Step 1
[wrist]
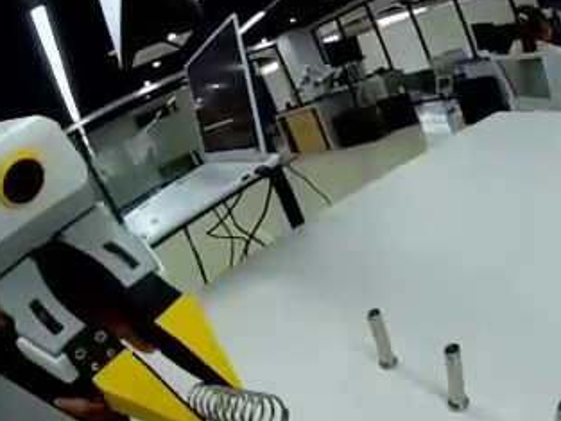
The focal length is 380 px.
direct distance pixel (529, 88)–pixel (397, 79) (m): 3.8
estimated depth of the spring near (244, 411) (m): 0.1
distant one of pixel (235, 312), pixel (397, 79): pixel (397, 79)
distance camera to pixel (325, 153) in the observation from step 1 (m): 5.3
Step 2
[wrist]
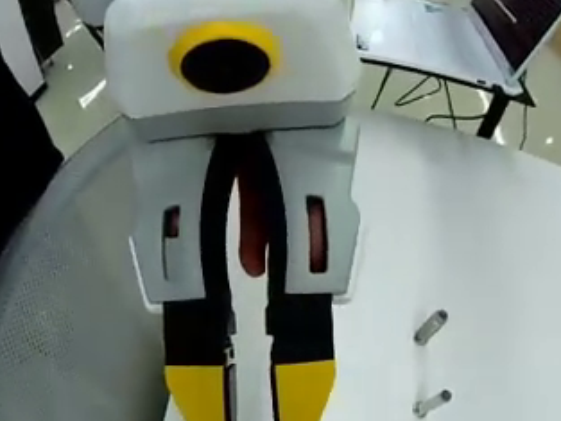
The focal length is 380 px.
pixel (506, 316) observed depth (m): 0.4
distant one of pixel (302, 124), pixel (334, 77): pixel (302, 124)
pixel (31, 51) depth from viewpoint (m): 1.8
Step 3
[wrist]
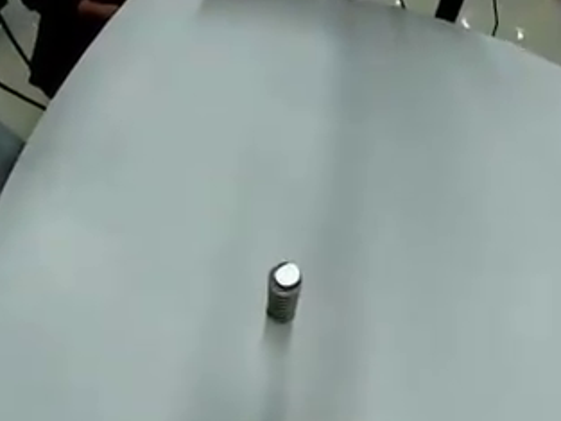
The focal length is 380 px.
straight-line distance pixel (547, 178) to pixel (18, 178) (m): 0.5
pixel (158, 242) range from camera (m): 0.2
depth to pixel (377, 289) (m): 0.2
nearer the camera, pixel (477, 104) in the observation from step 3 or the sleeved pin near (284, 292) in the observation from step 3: sleeved pin near (284, 292) in the observation from step 3
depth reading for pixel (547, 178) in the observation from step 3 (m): 0.3
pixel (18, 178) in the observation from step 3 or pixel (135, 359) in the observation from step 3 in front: pixel (135, 359) in the observation from step 3
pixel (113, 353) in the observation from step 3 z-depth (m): 0.2
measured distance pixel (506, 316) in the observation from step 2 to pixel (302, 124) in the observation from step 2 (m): 0.4
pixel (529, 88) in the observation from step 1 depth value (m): 1.8
